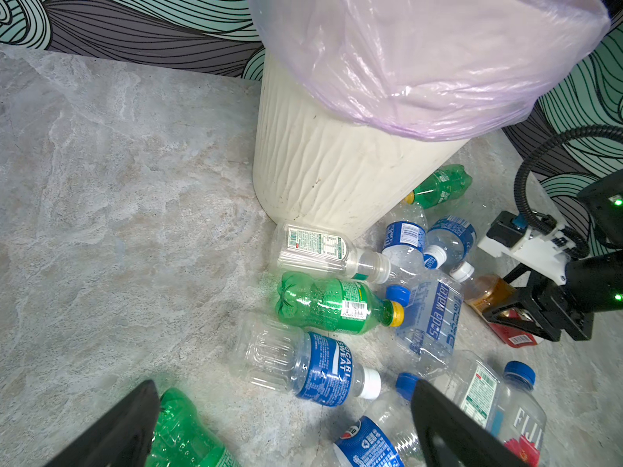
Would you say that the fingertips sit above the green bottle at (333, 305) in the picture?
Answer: No
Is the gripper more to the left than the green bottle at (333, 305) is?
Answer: Yes
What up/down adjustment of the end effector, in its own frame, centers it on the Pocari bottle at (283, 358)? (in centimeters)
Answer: 12.7 centimeters down
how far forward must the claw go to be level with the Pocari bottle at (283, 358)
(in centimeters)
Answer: 12.2 centimeters
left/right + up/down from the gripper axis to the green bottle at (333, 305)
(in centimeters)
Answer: 5.8 centimeters right and 10.9 centimeters down
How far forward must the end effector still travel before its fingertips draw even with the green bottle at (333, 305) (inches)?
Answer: 6.9 inches
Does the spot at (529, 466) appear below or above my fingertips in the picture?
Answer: Below
